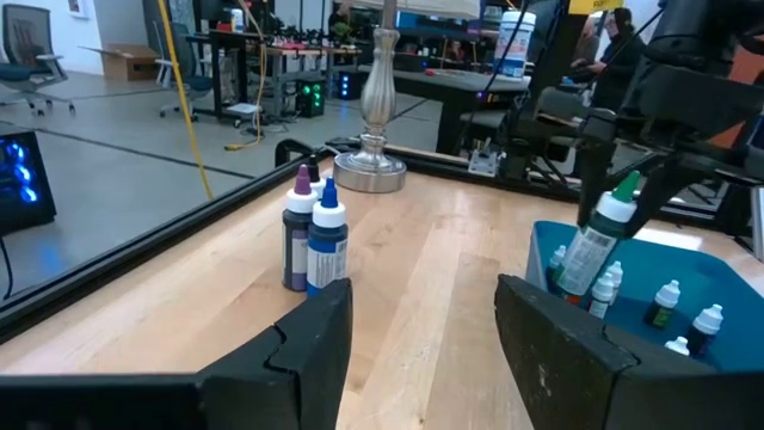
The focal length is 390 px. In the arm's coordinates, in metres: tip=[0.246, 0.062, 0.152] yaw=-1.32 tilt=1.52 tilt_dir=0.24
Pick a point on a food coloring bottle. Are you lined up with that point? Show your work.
Food coloring bottle: pixel (593, 249)
Spot straight below the gripper: below the picture
Offset right in the picture ≈ 0.170 m
Offset up in the picture ≈ 0.190 m
Picture right, in the arm's axes = (cos(yaw), sin(yaw)) = (cos(-1.32), sin(-1.32)) = (0.248, -0.969)
Picture up, in the arm's axes = (-sin(yaw), cos(yaw)) = (0.969, 0.248)
Move = offset right × picture right + offset up × picture up = 0.170 × (0.248, -0.969) + 0.190 × (0.969, 0.248) = (0.226, -0.118) m
Target = tip + move = (0.246, 0.062) + (0.226, -0.118) = (0.472, -0.056) m
Distance to move = √(0.226² + (-0.118)²) = 0.255 m
Lined up (within 0.02 m)? 0.255 ≥ 0.02, so no
